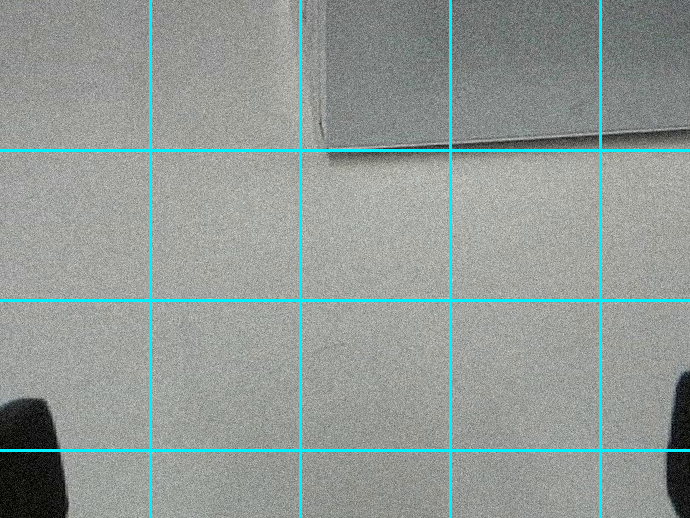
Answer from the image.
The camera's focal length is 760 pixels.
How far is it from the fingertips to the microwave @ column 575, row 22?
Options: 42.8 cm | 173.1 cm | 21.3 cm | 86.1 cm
42.8 cm
